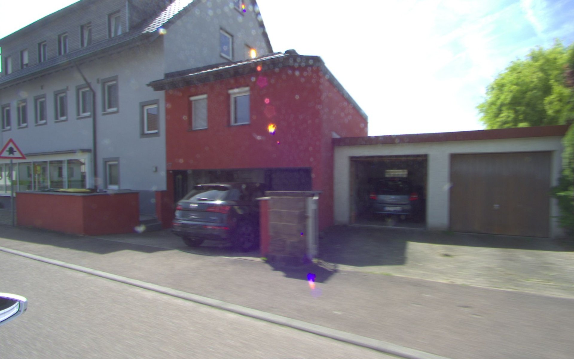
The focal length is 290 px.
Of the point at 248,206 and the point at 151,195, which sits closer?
the point at 248,206

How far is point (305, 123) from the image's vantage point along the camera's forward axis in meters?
8.35

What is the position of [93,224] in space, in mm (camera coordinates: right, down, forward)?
(-5773, 1135, 8732)

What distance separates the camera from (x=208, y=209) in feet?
21.5

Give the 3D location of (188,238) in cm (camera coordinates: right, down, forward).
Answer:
(-251, 130, 743)

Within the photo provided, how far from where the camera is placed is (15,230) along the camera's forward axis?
370 inches

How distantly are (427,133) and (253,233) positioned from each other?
17.5 feet

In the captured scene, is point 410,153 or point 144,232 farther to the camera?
point 144,232

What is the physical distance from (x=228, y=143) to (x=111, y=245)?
4.36 meters

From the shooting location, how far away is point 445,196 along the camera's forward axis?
8.12 m

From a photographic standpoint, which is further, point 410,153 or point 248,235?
point 410,153

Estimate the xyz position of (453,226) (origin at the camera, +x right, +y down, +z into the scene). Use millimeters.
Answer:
(4655, 1108, 8251)

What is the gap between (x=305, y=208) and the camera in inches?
207

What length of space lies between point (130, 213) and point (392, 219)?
358 inches

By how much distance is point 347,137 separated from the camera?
1102 cm

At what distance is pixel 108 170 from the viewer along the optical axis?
12.8m

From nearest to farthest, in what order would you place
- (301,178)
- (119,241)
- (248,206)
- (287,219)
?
(287,219) < (248,206) < (119,241) < (301,178)

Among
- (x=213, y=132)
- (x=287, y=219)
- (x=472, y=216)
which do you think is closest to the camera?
(x=287, y=219)

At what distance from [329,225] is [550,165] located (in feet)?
18.9

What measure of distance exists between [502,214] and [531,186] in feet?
3.10

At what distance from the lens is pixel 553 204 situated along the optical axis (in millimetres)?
7334

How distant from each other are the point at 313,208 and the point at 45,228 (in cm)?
959

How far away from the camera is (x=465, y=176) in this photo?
812 centimetres
